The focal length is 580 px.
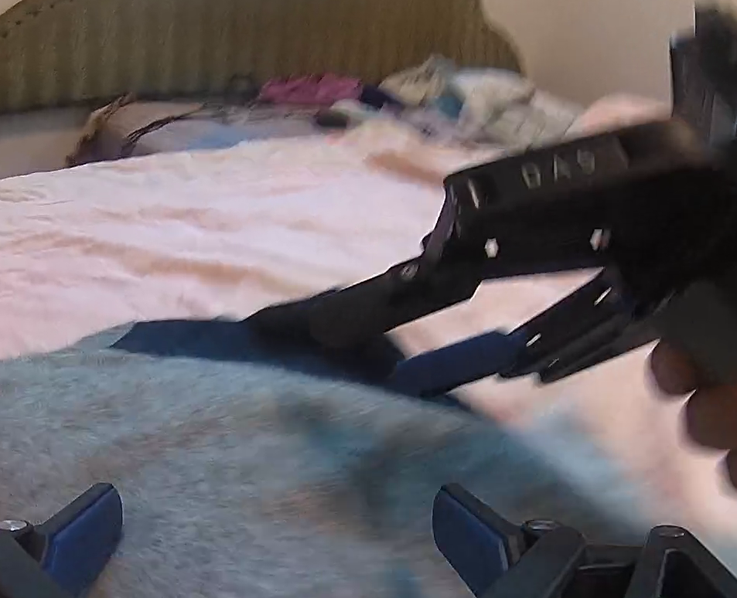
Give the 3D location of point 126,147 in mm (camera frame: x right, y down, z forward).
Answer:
(-484, -320, 1084)

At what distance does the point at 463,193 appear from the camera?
0.497 feet

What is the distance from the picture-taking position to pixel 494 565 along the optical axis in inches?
3.87

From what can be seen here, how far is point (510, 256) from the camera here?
0.525 ft

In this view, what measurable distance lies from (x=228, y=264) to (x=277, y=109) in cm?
109.6

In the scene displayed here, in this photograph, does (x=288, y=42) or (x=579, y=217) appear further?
(x=288, y=42)

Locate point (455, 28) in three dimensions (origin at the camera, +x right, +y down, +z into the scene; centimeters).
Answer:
(35.3, -100.6, 197.2)

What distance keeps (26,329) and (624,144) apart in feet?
1.07

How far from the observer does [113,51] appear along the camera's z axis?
1282mm

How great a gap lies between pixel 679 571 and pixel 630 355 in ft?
1.00

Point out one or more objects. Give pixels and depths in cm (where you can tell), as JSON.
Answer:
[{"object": "padded headboard", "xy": [238, 3], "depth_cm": 143.8}, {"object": "small grey knitted garment", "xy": [224, 451]}]

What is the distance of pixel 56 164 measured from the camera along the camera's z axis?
1.33 meters

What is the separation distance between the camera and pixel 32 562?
7.1 centimetres

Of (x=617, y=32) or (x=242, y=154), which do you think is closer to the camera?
(x=242, y=154)

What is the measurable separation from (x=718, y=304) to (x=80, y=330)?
322 millimetres

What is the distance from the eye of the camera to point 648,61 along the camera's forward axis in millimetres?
1910

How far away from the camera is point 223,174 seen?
25.54 inches

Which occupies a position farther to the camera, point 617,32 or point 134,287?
point 617,32
